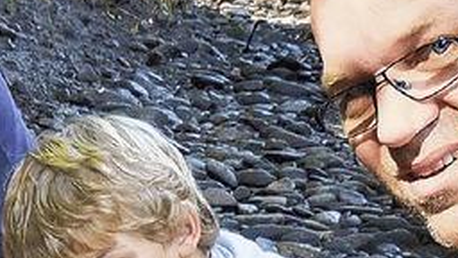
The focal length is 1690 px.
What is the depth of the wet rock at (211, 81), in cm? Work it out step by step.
Edge pixels: (189, 79), (229, 81)
True span ≈ 19.5 cm
Apparent span = √((229 − 189)² + (81 − 79)²) = 40 px
Distance from the camera = focal length × true span / apparent span = 1690 × 19.5 / 40 = 823.9 cm
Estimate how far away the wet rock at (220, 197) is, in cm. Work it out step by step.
Edge pixels: (204, 194), (238, 202)
True span ≈ 12.4 cm
Apparent span = √((238 − 204)² + (202 − 194)²) = 35 px
Distance from the camera = focal length × true span / apparent span = 1690 × 12.4 / 35 = 598.7 cm
